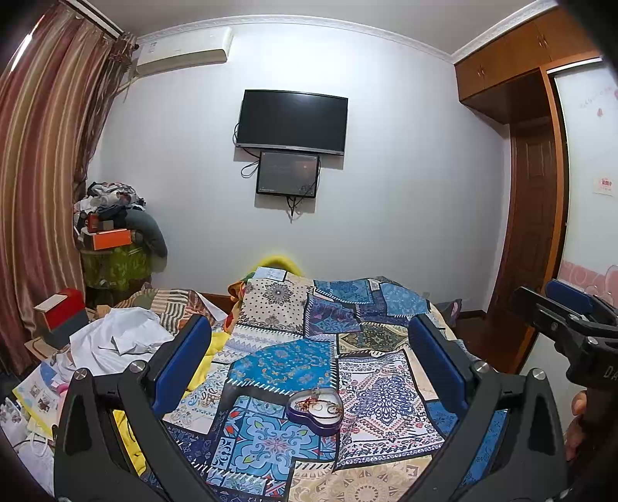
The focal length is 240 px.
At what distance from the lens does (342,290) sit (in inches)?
40.74

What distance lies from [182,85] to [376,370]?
2.127 meters

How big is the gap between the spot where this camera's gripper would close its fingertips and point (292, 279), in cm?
83.6

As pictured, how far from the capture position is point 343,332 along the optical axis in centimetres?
68.2

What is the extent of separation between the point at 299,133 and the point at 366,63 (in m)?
0.859

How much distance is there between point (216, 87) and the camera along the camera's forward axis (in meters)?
1.375

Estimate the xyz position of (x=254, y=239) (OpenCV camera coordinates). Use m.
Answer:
(-0.391, -0.067, 1.636)

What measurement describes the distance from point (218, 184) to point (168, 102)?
859mm

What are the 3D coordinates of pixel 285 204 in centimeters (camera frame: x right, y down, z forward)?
(-16.7, -30.8, 160.2)

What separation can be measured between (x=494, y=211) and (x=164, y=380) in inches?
98.17

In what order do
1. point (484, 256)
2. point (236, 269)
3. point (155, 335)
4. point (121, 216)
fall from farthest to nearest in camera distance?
point (484, 256), point (236, 269), point (121, 216), point (155, 335)

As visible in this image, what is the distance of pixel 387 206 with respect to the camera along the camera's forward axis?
1658mm

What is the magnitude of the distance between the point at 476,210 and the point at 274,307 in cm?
193.7

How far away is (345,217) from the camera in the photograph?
65.06 inches

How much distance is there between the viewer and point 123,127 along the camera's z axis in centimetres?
134.0

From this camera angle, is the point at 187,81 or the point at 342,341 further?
the point at 187,81

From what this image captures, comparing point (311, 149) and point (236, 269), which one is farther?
point (236, 269)

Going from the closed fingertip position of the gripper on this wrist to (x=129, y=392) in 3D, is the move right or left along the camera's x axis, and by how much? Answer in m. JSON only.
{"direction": "left", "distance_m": 0.061}

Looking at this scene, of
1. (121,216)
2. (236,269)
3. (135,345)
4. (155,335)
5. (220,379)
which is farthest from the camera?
(236,269)

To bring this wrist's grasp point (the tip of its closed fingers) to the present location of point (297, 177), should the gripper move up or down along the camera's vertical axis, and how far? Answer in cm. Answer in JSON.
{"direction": "up", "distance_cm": 49.9}

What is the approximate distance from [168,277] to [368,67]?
228.7cm

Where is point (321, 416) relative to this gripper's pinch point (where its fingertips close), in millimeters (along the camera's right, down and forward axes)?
(20, 246, 196)

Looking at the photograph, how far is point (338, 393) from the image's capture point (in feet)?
1.349

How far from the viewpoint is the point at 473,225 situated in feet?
5.727

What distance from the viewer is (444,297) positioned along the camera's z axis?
1.876m

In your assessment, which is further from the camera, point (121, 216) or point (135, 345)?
point (121, 216)

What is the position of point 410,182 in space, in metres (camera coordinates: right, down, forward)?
(0.761, -0.500, 1.632)
